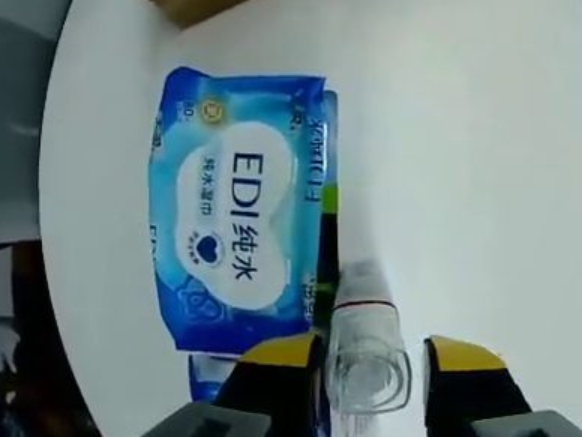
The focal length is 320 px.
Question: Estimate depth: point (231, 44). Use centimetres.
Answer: It's 21.3 centimetres away.

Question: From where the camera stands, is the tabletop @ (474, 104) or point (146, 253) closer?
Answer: The tabletop @ (474, 104) is nearer.

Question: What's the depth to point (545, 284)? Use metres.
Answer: Roughly 0.180 metres from the viewpoint.

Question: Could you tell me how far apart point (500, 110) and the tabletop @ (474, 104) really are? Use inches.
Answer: Around 0.8 inches.

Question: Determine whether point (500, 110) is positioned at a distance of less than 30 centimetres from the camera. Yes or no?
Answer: Yes

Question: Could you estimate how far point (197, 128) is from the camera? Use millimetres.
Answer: That's 183 millimetres.

